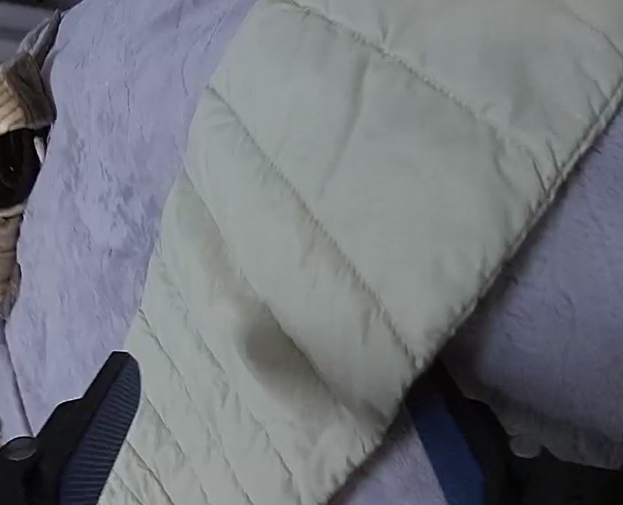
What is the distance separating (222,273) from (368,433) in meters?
0.07

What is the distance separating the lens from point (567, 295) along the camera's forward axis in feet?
0.32

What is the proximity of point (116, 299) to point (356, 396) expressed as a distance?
244 mm

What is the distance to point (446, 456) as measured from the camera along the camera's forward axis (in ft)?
0.26

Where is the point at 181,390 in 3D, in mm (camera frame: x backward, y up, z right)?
(-191, -64, -59)

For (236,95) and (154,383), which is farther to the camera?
(154,383)

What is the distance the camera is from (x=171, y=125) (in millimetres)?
207

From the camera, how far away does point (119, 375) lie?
0.10m

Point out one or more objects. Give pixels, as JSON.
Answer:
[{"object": "outstretched sleeve", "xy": [391, 128]}]

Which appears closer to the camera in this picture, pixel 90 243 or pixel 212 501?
pixel 212 501

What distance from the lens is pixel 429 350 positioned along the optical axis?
0.10m

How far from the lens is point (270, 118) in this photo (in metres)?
0.13

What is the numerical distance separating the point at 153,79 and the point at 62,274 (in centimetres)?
34.5

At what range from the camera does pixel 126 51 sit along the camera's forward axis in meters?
0.26

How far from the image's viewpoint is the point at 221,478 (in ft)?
0.58

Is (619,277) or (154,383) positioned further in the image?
(154,383)

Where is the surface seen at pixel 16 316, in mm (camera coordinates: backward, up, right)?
(-805, -144, -639)

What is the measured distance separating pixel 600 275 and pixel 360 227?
2.45 inches
